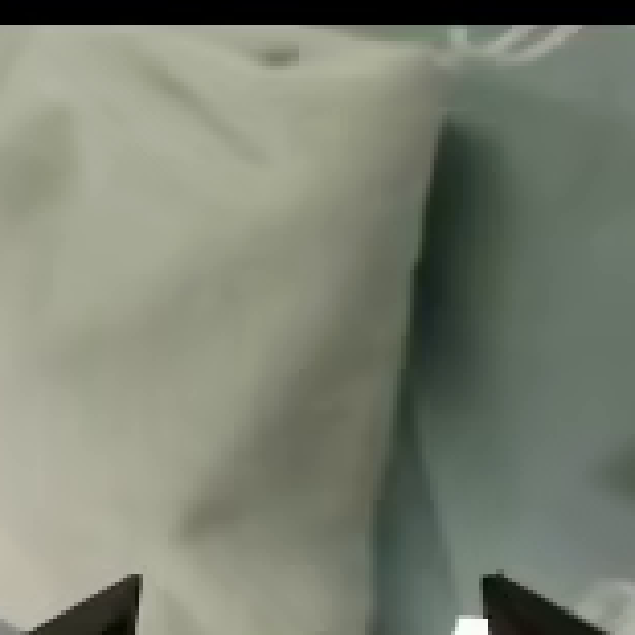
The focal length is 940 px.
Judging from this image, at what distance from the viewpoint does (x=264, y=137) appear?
0.183m

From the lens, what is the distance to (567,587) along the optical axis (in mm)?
168

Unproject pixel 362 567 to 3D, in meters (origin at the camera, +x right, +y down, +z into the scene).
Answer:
(0.010, 0.054, 0.199)

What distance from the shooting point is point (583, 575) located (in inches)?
6.50

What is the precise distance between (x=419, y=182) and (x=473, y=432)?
4.7 cm

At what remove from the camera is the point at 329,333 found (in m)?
0.181

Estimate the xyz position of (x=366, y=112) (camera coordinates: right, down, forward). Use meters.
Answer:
(0.008, -0.035, 0.168)

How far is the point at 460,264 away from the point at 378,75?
35 millimetres

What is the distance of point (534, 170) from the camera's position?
0.508 feet

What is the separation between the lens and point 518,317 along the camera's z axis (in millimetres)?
162

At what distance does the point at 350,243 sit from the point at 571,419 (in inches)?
2.00

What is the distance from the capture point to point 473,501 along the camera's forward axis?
7.05 inches

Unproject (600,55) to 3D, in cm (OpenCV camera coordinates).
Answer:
(4.2, -3.8, 14.5)

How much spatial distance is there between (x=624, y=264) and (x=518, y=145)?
0.026 metres

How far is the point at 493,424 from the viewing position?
0.171 metres

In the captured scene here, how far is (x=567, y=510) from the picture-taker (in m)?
0.162
